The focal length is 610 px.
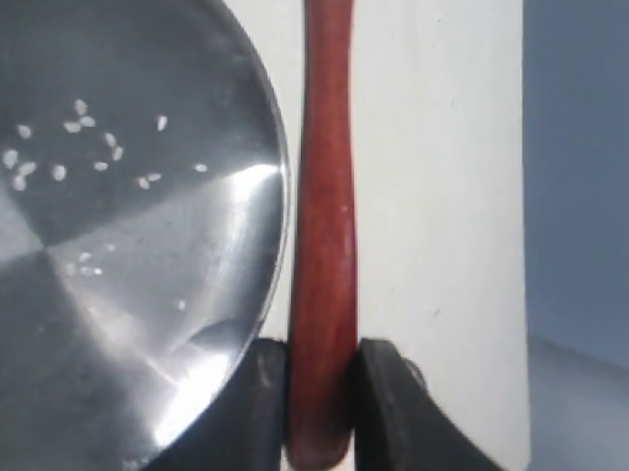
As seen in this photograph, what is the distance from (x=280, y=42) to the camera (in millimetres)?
264

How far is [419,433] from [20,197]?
153 millimetres

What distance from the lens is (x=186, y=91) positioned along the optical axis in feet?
0.727

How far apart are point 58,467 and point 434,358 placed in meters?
0.328

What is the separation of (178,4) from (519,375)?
62.4 centimetres

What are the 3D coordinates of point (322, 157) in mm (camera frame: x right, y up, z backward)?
(1, 14, -108)

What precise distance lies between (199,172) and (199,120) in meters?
0.020

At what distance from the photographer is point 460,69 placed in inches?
16.12

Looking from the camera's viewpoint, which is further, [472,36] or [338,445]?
[472,36]

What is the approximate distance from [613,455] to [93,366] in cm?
122.2

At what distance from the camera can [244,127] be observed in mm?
242

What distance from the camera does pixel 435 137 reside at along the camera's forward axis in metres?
0.404

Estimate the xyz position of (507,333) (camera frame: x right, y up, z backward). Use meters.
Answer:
(0.201, -0.102, -0.634)

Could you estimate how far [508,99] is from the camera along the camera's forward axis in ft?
1.611

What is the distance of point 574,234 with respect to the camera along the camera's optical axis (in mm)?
880

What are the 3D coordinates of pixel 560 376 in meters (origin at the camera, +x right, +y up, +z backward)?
(0.458, -0.262, -1.136)

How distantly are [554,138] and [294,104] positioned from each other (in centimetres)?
60.8

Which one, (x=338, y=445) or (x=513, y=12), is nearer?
(x=338, y=445)

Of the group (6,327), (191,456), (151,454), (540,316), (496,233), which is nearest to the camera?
(191,456)

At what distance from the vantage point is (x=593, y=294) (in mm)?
939

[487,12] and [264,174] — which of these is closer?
[264,174]

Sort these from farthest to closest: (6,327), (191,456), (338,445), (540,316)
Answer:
(540,316), (6,327), (338,445), (191,456)

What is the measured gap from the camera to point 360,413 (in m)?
0.104
